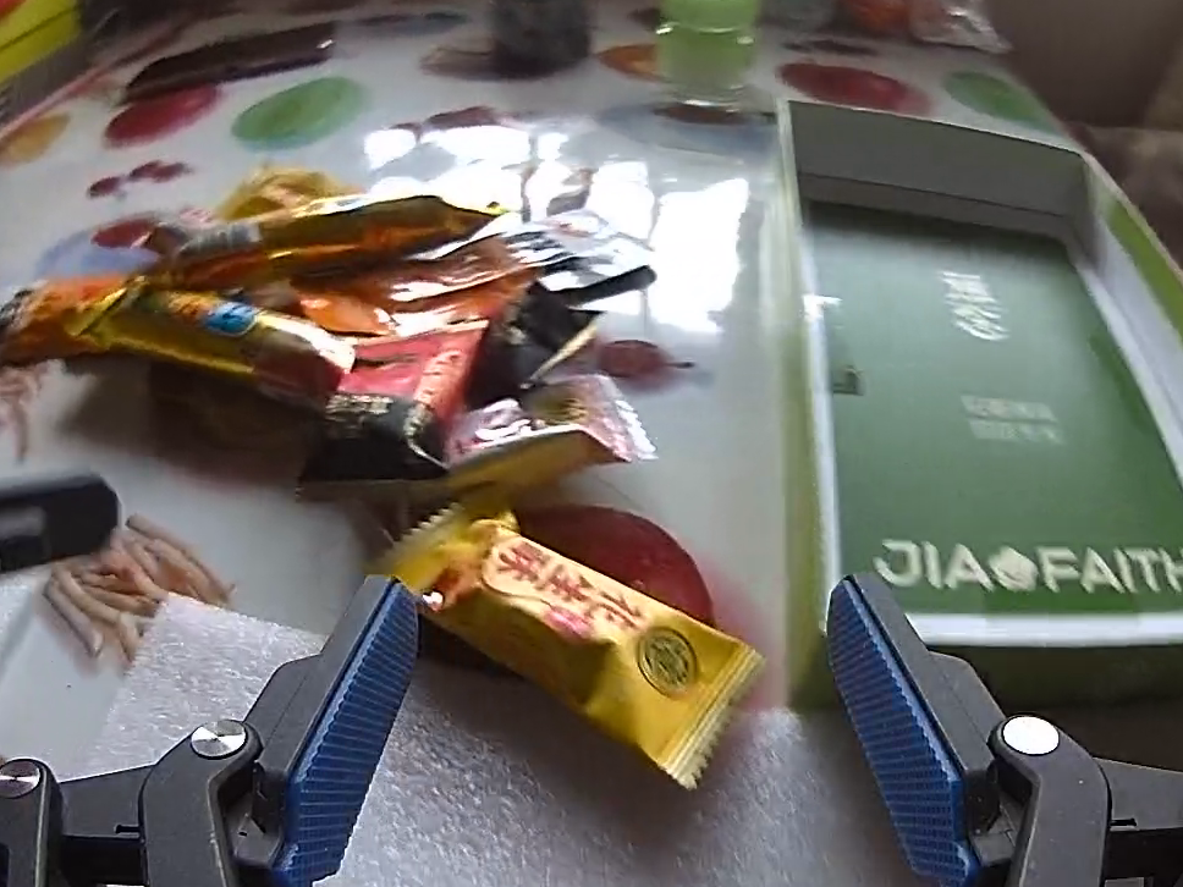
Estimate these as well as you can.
To get the green-lidded jar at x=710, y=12 onto the gold peanut-crisp packet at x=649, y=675, is the required image direction down or up? Answer in JSON.
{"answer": "down"}
The gold peanut-crisp packet is staying where it is; to get the green-lidded jar there, must it go farther from the camera or closer to it? Answer in JSON.
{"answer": "closer"}
width of the gold peanut-crisp packet more than 60mm? Answer in JSON.
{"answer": false}
